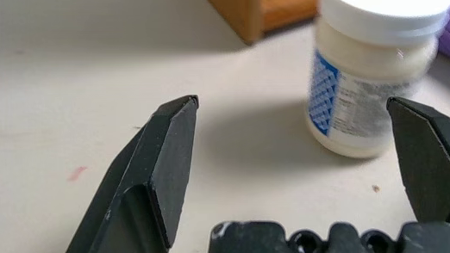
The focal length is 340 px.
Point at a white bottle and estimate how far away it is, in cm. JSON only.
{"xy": [385, 5], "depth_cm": 13.0}
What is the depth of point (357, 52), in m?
0.141
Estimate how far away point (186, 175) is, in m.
0.095
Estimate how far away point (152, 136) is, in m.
0.080
